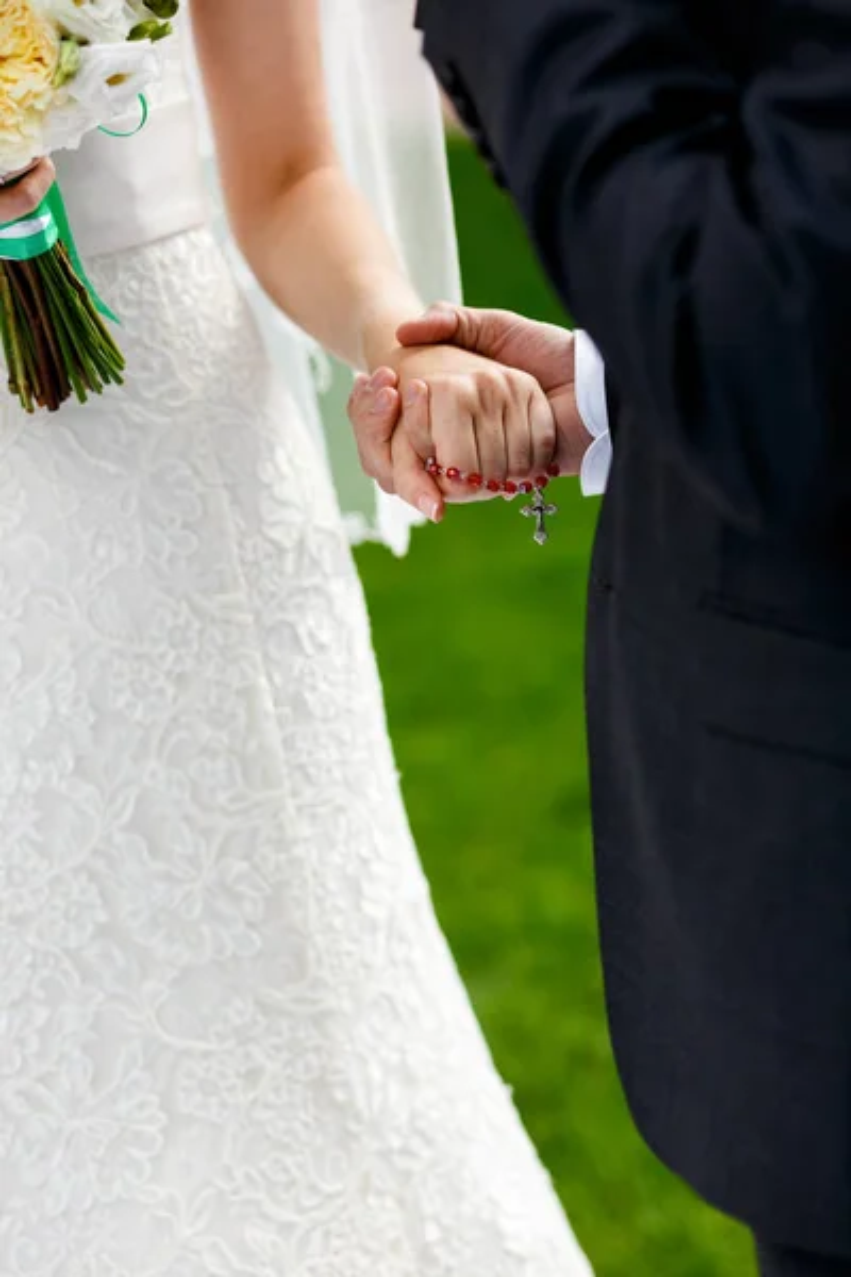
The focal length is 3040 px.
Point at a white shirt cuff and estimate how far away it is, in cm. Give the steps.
Position in the image: (592, 413)
Endpoints: (586, 333), (598, 494)
Size in pixels = sqrt((598 - 586)^2 + (494 - 333)^2) = 161 px
Actual size ≈ 8.0 cm
Depth = focal length * actual size / size in pixels = 3040 * 8.0 / 161 = 151.1 cm
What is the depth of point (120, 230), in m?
1.57
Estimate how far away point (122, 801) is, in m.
1.56
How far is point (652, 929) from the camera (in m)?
1.33
